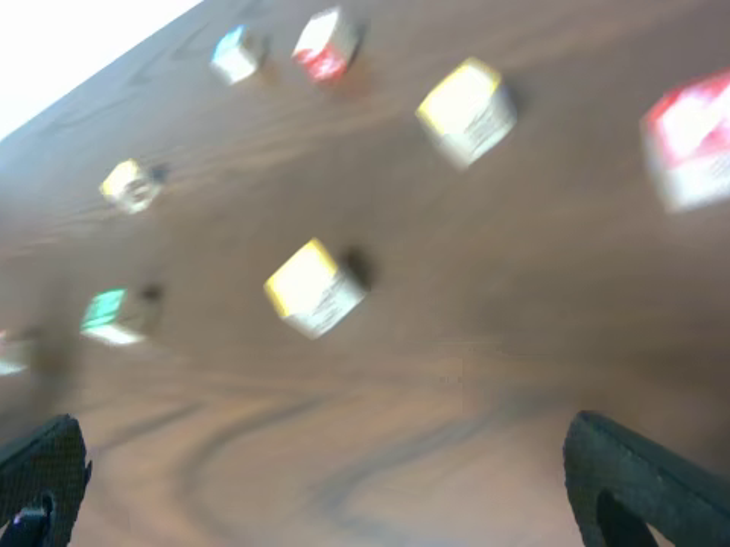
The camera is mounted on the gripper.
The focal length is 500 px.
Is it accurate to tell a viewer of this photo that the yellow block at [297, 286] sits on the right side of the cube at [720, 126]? no
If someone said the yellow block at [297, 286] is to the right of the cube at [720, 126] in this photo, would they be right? no
